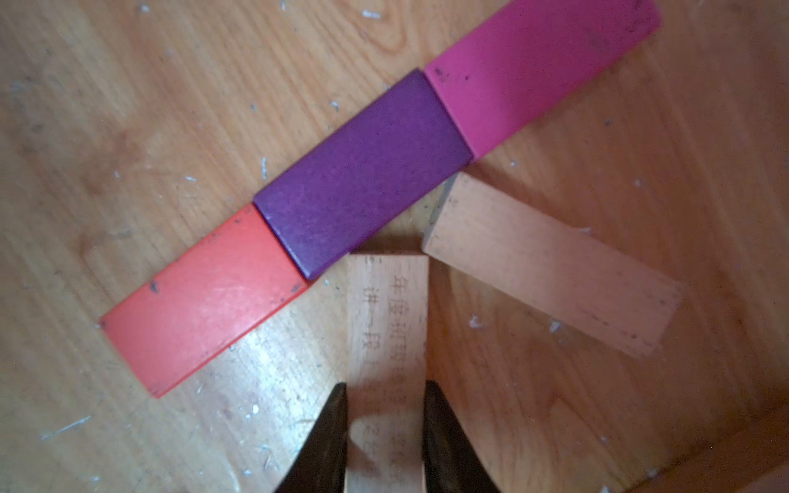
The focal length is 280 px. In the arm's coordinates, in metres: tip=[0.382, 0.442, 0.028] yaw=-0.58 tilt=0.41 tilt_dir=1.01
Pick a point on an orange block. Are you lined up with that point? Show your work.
Orange block: at (234, 279)
Going straight down, the gripper lands at: (388, 397)
Gap right in the image: about -0.047 m
Gap up in the image: about 0.040 m
Image right, in the arm's axes = (cos(yaw), sin(yaw)) = (cos(-0.58), sin(-0.58)) = (0.836, -0.548)
Image up, in the arm's axes = (-sin(yaw), cos(yaw)) = (0.548, 0.836)
Move = gap right * image right + gap up * image up = -0.047 * (0.836, -0.548) + 0.040 * (0.548, 0.836) = (-0.017, 0.059) m
New position = tip + move = (0.382, 0.442) + (-0.017, 0.059) = (0.365, 0.501) m
Length of the move = sqrt((-0.017)^2 + 0.059^2) = 0.061 m
Lined up (within 0.02 m)? 0.061 >= 0.02, so no
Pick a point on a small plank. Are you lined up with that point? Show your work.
Small plank: at (486, 235)
Going straight down, the gripper lands at: (388, 397)
Gap right in the image: about 0.028 m
Gap up in the image: about 0.053 m
Image right, in the arm's axes = (cos(yaw), sin(yaw)) = (cos(-0.58), sin(-0.58)) = (0.836, -0.548)
Image up, in the arm's axes = (-sin(yaw), cos(yaw)) = (0.548, 0.836)
Move = gap right * image right + gap up * image up = 0.028 * (0.836, -0.548) + 0.053 * (0.548, 0.836) = (0.052, 0.029) m
New position = tip + move = (0.382, 0.442) + (0.052, 0.029) = (0.434, 0.471) m
Length of the move = sqrt(0.052^2 + 0.029^2) = 0.060 m
Lined up (within 0.02 m)? 0.060 >= 0.02, so no
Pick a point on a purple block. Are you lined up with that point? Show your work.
Purple block: at (398, 149)
Going straight down, the gripper lands at: (388, 397)
Gap right in the image: about 0.003 m
Gap up in the image: about 0.076 m
Image right, in the arm's axes = (cos(yaw), sin(yaw)) = (cos(-0.58), sin(-0.58)) = (0.836, -0.548)
Image up, in the arm's axes = (-sin(yaw), cos(yaw)) = (0.548, 0.836)
Move = gap right * image right + gap up * image up = 0.003 * (0.836, -0.548) + 0.076 * (0.548, 0.836) = (0.044, 0.062) m
New position = tip + move = (0.382, 0.442) + (0.044, 0.062) = (0.426, 0.504) m
Length of the move = sqrt(0.044^2 + 0.062^2) = 0.076 m
Lined up (within 0.02 m)? 0.076 >= 0.02, so no
